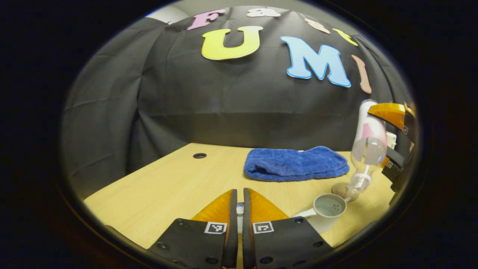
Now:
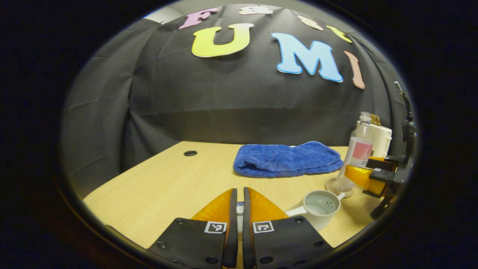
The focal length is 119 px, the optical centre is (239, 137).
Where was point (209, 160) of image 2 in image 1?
[219, 163]
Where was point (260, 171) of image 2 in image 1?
[270, 175]
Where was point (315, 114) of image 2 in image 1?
[323, 119]
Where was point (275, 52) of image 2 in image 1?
[284, 56]
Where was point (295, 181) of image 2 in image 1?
[303, 185]
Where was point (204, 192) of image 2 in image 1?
[215, 195]
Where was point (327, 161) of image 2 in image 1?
[334, 166]
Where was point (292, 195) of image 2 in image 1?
[301, 199]
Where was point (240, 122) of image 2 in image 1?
[250, 126]
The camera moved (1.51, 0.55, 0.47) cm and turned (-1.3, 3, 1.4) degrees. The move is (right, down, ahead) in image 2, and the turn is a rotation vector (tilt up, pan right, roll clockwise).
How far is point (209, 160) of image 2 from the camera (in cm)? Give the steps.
Same point in image 1: (219, 163)
Lens distortion: small
With the camera's turn undone = (219, 163) rotated by (1.3, -3, -1.4) degrees = (213, 161)
Disparity in x = 213 - 209 = 4 px, too small to triangulate
Estimated depth: about 40.2 cm
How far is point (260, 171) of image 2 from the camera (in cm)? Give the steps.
Same point in image 1: (270, 175)
Lens distortion: too large to triangulate
Estimated depth: about 30.8 cm
